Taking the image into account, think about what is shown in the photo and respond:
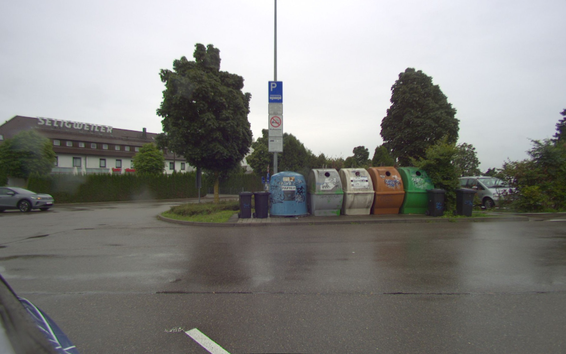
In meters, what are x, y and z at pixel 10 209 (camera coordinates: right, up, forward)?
(-16.48, -2.00, 18.10)

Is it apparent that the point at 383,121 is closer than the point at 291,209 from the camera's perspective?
No

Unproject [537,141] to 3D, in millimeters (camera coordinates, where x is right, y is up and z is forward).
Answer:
(11506, 1503, 13074)

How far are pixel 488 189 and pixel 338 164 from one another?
7.47 m

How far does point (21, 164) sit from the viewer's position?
30.3m

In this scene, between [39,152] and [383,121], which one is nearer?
[383,121]

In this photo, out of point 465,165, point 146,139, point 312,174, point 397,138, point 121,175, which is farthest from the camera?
point 146,139

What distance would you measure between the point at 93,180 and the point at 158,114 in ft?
74.3

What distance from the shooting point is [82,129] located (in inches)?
2068

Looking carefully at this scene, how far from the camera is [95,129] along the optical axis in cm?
5360

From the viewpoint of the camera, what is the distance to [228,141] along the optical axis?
13624 mm

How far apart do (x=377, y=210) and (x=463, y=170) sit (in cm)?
347

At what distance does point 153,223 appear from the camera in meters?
10.6

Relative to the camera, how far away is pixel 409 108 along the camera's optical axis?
47.7ft

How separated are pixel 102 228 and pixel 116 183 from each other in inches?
969

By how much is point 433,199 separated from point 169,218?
31.5ft

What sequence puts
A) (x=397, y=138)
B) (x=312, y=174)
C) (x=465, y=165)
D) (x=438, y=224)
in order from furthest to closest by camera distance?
(x=397, y=138) → (x=312, y=174) → (x=465, y=165) → (x=438, y=224)

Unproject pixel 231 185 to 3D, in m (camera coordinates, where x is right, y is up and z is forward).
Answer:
(-6.71, -1.26, 41.99)

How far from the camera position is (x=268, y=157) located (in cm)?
2655

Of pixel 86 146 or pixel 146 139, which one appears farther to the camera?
pixel 146 139

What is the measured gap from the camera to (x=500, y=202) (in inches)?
517

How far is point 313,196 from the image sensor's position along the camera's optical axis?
10.5 m

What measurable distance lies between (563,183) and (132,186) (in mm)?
34229
